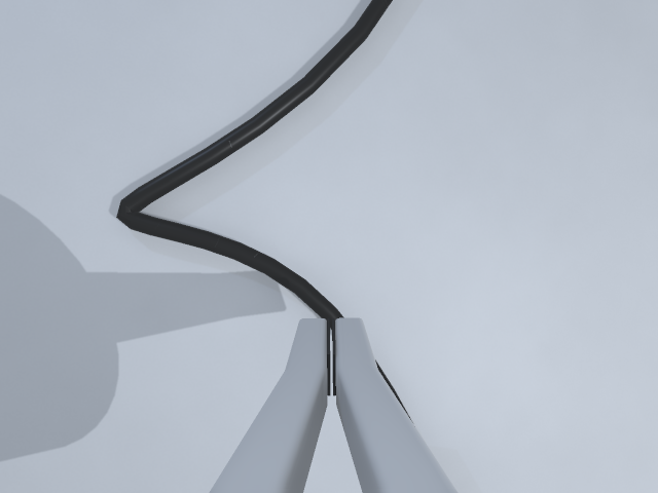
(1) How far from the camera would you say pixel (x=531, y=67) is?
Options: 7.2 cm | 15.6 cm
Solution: 15.6 cm
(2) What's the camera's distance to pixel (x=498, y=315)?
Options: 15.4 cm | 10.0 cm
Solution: 15.4 cm
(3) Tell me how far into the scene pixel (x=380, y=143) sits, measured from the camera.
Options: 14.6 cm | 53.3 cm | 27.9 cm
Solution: 14.6 cm
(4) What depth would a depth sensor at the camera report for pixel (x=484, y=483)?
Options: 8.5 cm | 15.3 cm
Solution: 15.3 cm
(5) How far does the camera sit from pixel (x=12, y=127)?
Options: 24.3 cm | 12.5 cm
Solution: 12.5 cm
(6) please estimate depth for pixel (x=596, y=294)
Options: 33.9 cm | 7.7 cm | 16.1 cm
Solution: 16.1 cm
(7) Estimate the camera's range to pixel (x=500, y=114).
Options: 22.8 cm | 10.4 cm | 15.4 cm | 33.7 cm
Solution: 15.4 cm
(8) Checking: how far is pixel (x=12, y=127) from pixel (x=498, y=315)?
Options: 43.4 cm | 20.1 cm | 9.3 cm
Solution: 20.1 cm
